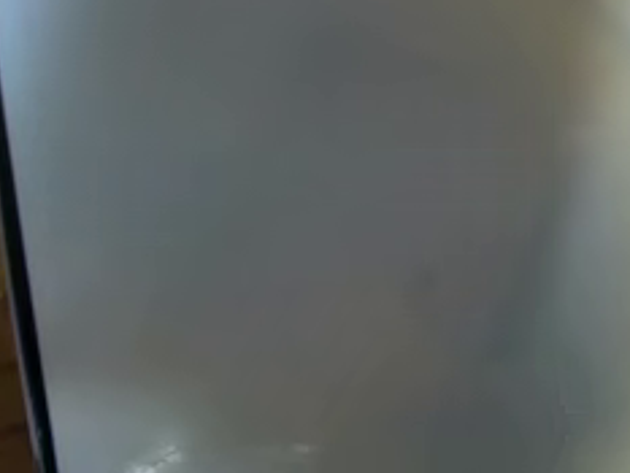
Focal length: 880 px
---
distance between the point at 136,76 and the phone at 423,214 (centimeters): 2.6
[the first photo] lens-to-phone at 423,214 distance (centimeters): 7.3
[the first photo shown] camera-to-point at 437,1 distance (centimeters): 6.7
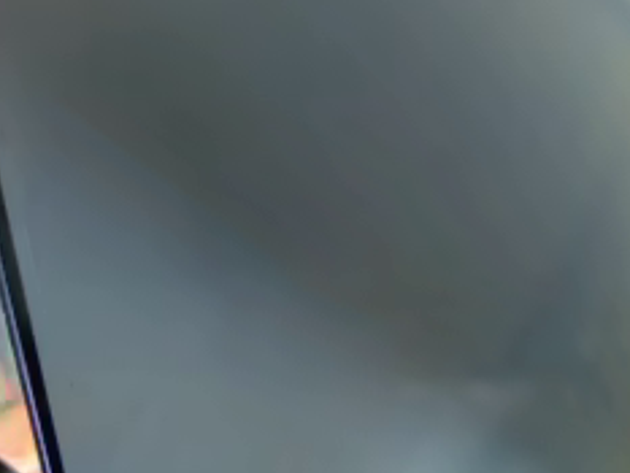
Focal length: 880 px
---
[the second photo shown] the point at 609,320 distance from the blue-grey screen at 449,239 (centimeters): 1.6
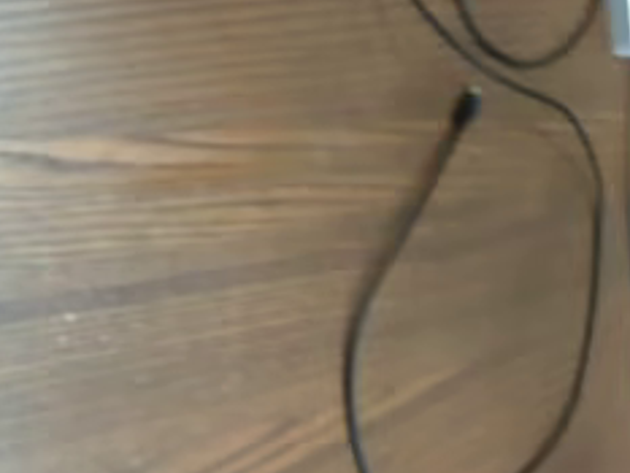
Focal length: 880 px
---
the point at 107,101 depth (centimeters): 43.9
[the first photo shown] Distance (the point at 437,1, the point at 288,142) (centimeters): 1.6
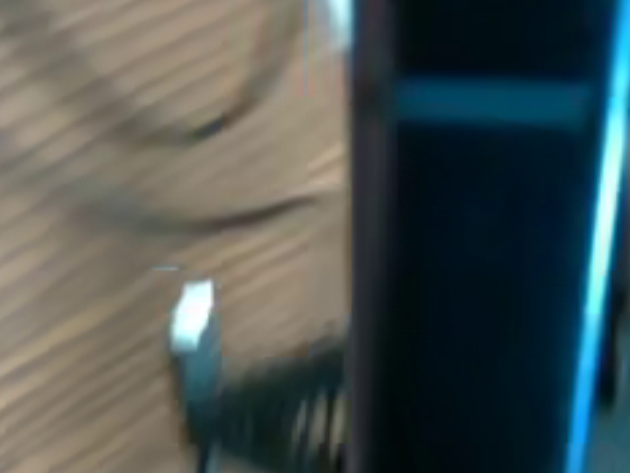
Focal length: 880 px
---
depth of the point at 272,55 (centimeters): 41.8
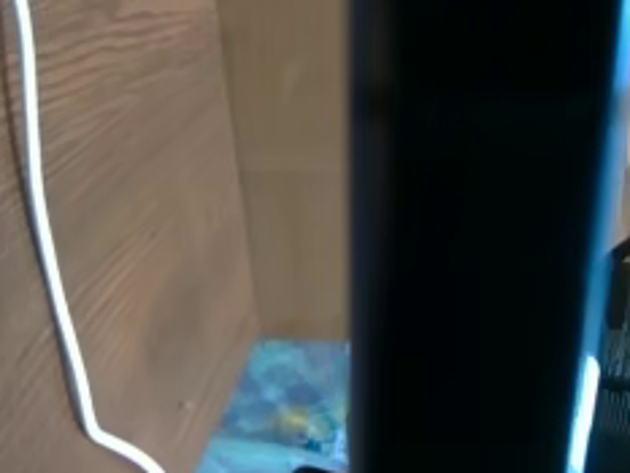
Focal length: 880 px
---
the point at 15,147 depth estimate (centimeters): 53.4
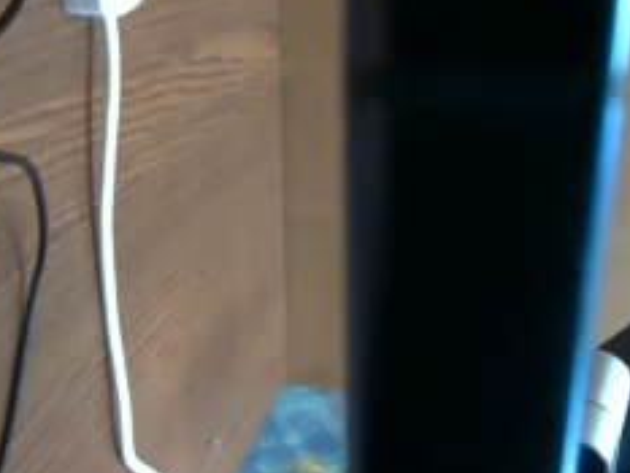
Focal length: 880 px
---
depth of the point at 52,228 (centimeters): 51.2
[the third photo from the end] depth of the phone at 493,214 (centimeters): 4.7
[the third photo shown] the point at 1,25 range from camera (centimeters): 41.0
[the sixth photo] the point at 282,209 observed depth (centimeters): 98.8
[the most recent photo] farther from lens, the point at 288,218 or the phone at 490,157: point at 288,218
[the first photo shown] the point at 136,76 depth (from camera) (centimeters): 7.2
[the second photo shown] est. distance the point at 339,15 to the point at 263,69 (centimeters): 0.7
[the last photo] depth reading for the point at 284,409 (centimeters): 109.9
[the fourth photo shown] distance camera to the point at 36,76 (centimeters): 31.1
